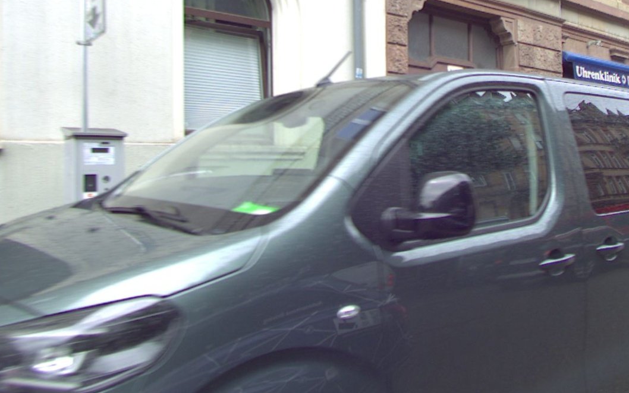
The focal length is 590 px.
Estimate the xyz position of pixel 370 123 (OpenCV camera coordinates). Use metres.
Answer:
(0.20, -0.25, 2.04)

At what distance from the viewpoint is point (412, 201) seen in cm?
315

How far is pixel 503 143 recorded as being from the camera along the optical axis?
2750 mm

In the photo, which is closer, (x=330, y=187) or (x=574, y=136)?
(x=574, y=136)

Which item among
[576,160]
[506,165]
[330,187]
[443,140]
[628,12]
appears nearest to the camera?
[443,140]

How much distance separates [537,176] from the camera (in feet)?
8.37

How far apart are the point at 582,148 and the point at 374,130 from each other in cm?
116

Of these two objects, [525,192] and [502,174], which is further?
[525,192]

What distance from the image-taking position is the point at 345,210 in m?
3.58

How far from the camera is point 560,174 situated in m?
2.47

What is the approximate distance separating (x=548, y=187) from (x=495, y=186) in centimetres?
34

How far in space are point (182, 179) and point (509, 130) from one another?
1.64 m

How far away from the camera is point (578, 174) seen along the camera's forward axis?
2.53 meters

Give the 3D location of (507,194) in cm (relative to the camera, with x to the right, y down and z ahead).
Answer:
(94, -1, 284)

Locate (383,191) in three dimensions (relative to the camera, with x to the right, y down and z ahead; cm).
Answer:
(41, -3, 344)

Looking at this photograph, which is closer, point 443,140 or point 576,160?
point 443,140

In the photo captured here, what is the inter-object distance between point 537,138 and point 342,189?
1493 millimetres

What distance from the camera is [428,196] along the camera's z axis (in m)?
2.77

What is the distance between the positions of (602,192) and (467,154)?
2.95ft

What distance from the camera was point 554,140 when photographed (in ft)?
8.21

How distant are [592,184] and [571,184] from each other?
0.18 m

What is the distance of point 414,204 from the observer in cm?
315

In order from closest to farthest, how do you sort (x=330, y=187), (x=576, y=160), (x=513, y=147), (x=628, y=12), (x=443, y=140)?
(x=443, y=140) < (x=513, y=147) < (x=576, y=160) < (x=330, y=187) < (x=628, y=12)
